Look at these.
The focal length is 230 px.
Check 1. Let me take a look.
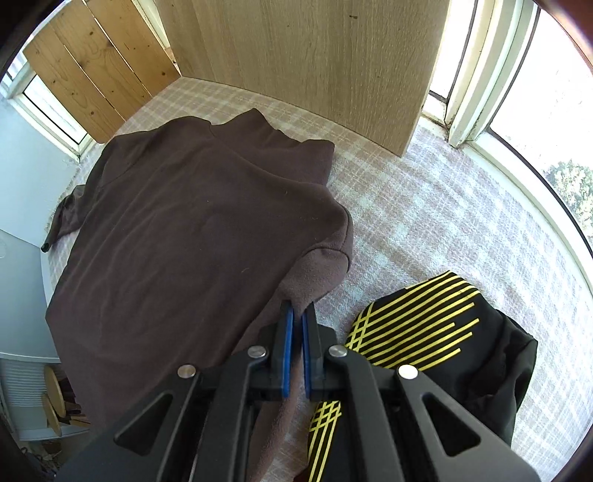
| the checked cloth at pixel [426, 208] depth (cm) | 23.6 |
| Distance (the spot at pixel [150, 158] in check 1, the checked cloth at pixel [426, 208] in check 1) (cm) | 38.3 |
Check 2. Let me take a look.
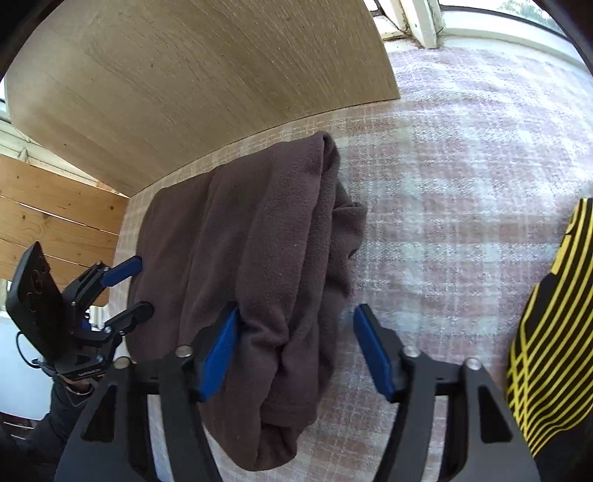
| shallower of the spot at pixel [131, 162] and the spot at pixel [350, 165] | spot at pixel [350, 165] |
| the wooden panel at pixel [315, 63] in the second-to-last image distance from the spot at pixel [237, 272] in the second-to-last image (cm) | 25.3 |
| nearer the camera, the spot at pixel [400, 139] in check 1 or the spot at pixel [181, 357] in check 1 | spot at pixel [181, 357] in check 1 |
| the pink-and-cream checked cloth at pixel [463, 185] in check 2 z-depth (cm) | 11.0 |
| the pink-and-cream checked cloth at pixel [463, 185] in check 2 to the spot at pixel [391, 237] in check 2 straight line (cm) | 5.9 |
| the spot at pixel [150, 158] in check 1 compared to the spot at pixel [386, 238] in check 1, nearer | spot at pixel [386, 238] in check 1 |
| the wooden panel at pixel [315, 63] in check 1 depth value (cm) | 20.5 |
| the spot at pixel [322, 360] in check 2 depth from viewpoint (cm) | 12.4 |
